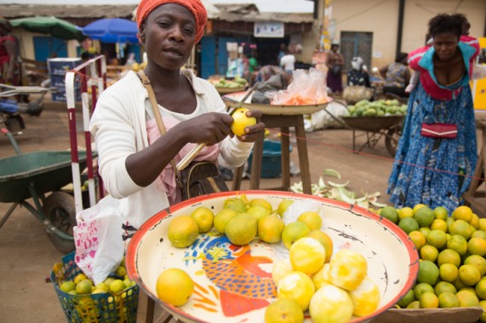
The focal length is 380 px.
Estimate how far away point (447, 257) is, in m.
2.04
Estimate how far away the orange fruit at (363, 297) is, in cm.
109.3
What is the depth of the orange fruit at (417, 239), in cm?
213.5
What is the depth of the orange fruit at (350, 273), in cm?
112.8
